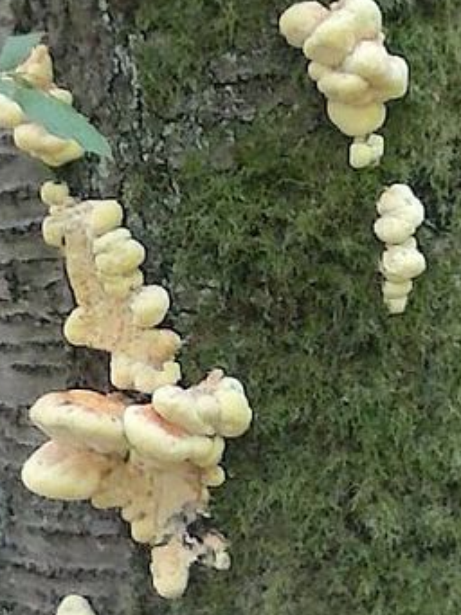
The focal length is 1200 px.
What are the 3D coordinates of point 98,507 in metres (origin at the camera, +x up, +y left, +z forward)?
(-0.21, 0.14, 1.33)

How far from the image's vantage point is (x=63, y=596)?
141cm

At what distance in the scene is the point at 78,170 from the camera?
1.27m

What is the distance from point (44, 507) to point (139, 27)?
1.81ft

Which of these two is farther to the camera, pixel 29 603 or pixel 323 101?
pixel 29 603

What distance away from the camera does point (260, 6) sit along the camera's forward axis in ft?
3.99

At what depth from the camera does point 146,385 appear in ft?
4.12

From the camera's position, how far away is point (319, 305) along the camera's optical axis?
127 cm

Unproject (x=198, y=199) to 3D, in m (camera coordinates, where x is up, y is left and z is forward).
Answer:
(0.11, 0.03, 1.25)

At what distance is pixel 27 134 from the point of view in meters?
1.24

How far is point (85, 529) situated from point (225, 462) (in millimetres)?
187

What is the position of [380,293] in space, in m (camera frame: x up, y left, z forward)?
(0.02, -0.16, 1.28)

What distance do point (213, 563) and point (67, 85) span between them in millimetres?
527

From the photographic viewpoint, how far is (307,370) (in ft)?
4.19

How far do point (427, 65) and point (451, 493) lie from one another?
464mm

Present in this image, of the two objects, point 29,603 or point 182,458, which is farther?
point 29,603

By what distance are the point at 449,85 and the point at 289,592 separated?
22.5 inches

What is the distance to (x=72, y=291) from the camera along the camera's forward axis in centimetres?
130

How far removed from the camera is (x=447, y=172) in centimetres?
130

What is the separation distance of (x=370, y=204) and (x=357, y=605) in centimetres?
42
